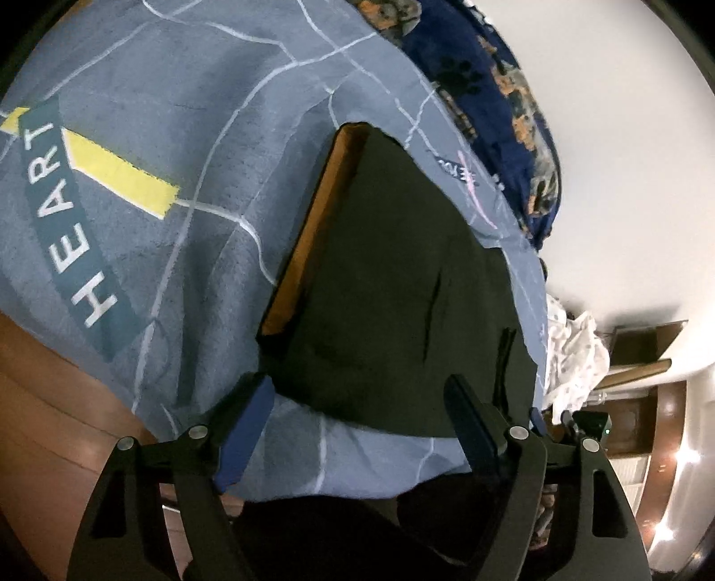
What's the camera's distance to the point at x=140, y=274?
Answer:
The distance between the lens and the point at x=140, y=274 is 8.3 cm.
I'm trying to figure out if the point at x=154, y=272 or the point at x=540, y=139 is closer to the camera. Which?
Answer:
The point at x=154, y=272 and the point at x=540, y=139 differ in depth, and the closer of them is the point at x=154, y=272.
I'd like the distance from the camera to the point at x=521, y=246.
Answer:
The estimated depth of the point at x=521, y=246 from the camera is 53.7 cm.
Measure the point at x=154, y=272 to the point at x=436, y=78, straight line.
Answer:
The real-world distance between the point at x=154, y=272 and the point at x=436, y=78 is approximately 44.8 cm.
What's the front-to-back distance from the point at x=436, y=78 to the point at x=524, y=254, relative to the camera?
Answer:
The point at x=524, y=254 is more remote from the camera than the point at x=436, y=78 by 25.0 cm.
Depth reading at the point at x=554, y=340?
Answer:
The depth of the point at x=554, y=340 is 104.0 cm.
